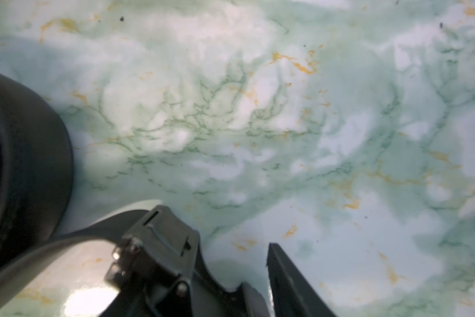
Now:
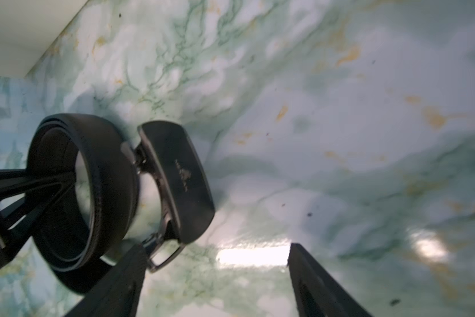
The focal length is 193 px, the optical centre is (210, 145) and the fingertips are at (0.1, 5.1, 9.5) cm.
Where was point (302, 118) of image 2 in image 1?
[307, 244]
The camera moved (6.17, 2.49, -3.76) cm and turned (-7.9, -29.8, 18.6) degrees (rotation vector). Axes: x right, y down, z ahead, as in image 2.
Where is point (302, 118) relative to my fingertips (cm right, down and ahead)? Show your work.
In image 1: (307, 244)
Lens distortion: small
Without the rotation = (307, 244) rotated by (7.9, 29.8, -18.6) degrees = (532, 187)
Shift in x = 532 - 302 = 230 px
Pixels from centre = 532 - 210 = 322 px
Depth = (focal length × move right - pixels from centre × move ahead) / shift = (193 × 6.17 - 322 × (-3.76)) / 230 = (1190.81 - (-1210.72)) / 230 = 2401.53 / 230 = 10.4 cm
Right of the camera = (x - centre x) × depth / focal length = (302 - 210) × 10.4 / 193 = 5.0 cm
Down from the camera = (y - centre y) × depth / focal length = (118 - 145) × 10.4 / 193 = -1.5 cm
From the fingertips = (right, down, depth) - fingertips = (5.0, -1.5, 10.4) - (0.1, 5.1, 9.5) = (4.9, -6.6, 0.9) cm
Would closing now pinch that exact spot? no
